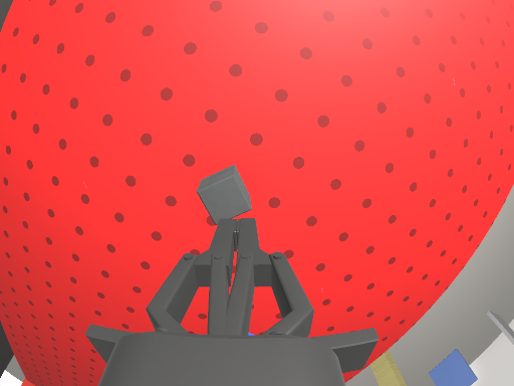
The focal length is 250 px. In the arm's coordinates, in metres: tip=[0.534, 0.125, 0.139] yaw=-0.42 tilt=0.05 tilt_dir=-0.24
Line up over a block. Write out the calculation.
Block: pixel (224, 194)
Going straight down, the gripper lands at: (237, 191)
Error right in the image: about -0.013 m
Error up in the image: about -0.003 m
Image right, in the arm's axes = (cos(yaw), sin(yaw)) = (cos(-0.42), sin(-0.42)) = (0.913, -0.408)
Image up, in the arm's axes = (-sin(yaw), cos(yaw)) = (0.408, 0.913)
Move = error right * image right + error up * image up = -0.013 * (0.913, -0.408) + (-0.003) * (0.408, 0.913) = (-0.013, 0.003) m
Goal = tip + move = (0.534, 0.125) + (-0.013, 0.003) = (0.521, 0.128) m
Length of the move = sqrt((-0.013)^2 + 0.003^2) = 0.013 m
Already lined up (within 0.02 m)? 0.013 < 0.02, so yes
